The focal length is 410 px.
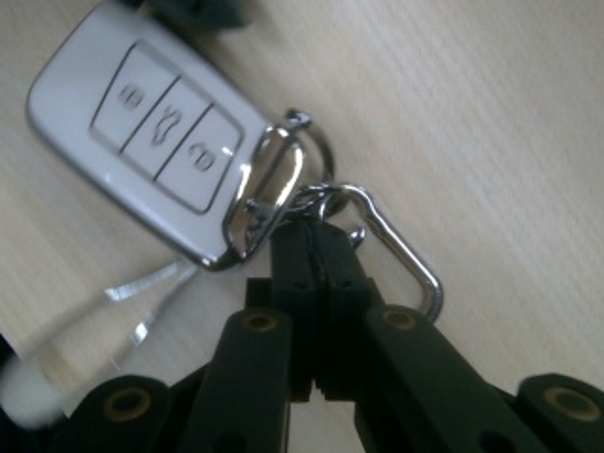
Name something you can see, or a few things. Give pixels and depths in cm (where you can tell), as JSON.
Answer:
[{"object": "carabiner", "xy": [401, 253], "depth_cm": 11.2}, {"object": "silver key ring", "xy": [329, 161]}, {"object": "white car key fob", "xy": [151, 133], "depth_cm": 8.7}]

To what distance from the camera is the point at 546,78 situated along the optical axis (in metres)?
0.10

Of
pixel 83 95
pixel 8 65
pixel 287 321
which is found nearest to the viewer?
pixel 287 321

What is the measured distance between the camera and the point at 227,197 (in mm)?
87

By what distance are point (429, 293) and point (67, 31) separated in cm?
12.2

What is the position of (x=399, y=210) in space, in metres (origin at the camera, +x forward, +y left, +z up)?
(0.111, -0.025, 0.004)

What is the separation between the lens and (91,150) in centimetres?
8.6

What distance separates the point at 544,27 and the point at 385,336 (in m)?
0.09

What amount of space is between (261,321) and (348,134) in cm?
6.0

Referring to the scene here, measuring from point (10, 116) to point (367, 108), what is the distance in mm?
101

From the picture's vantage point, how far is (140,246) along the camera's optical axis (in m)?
0.12

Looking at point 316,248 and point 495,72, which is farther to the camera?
point 495,72

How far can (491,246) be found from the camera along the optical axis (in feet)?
0.37

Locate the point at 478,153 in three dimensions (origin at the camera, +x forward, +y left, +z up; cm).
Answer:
(10.8, -4.4, 1.8)

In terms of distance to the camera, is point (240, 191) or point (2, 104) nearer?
point (240, 191)

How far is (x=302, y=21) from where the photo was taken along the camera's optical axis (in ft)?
0.34

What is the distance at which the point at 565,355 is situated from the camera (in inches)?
4.54

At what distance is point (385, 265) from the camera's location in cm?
11.3
